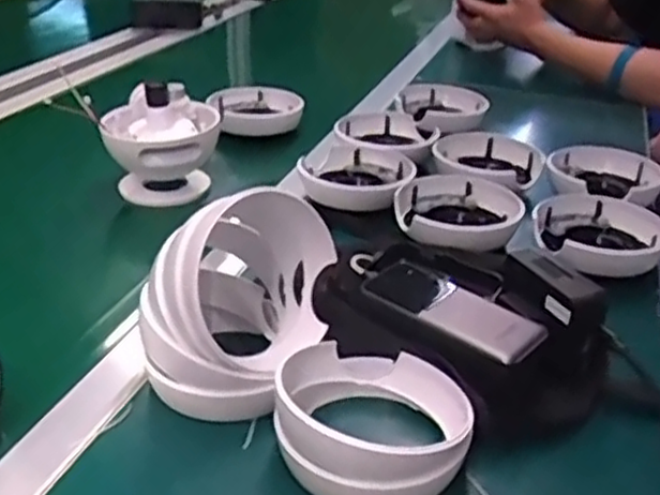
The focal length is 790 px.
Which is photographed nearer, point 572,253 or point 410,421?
point 410,421

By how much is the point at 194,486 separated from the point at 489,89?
115.5 centimetres

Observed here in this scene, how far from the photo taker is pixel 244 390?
0.49m

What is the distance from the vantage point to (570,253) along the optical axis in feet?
2.18

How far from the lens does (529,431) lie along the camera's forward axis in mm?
492

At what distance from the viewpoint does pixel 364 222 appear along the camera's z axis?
2.431ft

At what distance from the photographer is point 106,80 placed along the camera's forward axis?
1493mm

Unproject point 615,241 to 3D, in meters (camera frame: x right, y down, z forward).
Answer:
(0.263, -0.005, 0.721)

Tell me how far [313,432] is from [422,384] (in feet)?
0.36

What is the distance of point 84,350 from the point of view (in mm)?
820

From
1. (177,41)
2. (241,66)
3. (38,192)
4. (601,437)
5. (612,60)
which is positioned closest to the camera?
(601,437)

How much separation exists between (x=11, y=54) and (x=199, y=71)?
2.360 ft

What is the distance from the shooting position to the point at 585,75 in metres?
1.18

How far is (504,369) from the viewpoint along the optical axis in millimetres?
497

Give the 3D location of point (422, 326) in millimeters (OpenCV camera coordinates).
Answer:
(62, 52, 523)

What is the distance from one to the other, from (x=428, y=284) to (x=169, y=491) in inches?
9.20

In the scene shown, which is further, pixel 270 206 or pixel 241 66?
pixel 241 66

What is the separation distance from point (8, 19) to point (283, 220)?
1.74 metres

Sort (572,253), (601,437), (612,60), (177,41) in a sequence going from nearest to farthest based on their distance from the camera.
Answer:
(601,437) → (572,253) → (612,60) → (177,41)

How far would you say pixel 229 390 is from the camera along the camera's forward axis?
488 millimetres

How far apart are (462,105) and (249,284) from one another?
54.2 cm

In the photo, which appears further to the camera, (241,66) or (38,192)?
(241,66)

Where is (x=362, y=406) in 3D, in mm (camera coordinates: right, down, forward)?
(22, 107, 530)
